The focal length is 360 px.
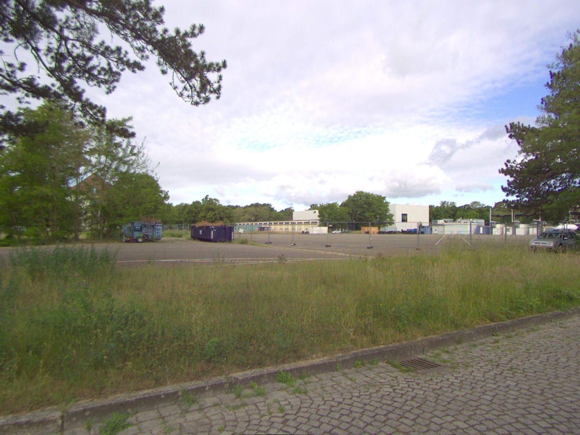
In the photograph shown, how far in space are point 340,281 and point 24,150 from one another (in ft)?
86.3

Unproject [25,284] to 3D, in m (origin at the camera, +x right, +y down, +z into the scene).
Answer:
(-4.75, 1.15, 6.24)

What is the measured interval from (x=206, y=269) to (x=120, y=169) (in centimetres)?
2265

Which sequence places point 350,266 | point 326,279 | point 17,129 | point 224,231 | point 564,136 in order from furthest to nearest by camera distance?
point 224,231 > point 564,136 > point 17,129 > point 350,266 > point 326,279

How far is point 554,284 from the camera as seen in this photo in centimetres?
796

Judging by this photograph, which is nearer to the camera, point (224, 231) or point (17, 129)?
point (17, 129)

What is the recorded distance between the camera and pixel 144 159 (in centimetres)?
2931

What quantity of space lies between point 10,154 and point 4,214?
385 centimetres

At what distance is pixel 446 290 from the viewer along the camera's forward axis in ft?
22.8

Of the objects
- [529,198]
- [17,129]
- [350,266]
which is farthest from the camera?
[529,198]

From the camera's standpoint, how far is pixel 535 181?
28417 millimetres

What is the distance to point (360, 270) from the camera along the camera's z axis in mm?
9602

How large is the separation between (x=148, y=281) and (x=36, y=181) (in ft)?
81.7

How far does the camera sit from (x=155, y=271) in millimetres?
8220

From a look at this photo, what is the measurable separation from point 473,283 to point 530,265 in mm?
3017

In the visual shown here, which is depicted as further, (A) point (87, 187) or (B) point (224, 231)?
(B) point (224, 231)

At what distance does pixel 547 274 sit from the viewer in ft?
28.4

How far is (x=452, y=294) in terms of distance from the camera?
6941 millimetres

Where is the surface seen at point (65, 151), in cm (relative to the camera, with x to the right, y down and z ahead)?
(-1579, -445, 2456)

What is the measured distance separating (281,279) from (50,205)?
86.0 feet

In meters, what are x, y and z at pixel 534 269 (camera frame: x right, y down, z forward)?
(5.99, 1.22, 8.99)

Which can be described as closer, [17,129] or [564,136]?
[17,129]

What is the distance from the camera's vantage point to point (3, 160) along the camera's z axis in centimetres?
2219
